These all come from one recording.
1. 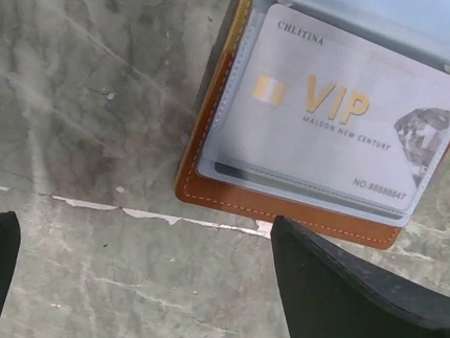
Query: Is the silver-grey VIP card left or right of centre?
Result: right
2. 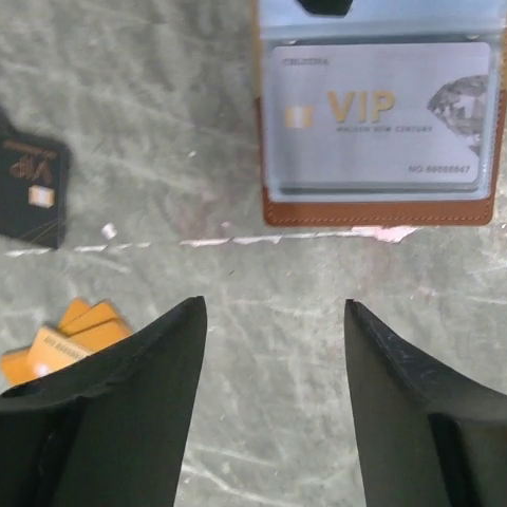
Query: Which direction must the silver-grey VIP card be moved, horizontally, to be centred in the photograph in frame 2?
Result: left
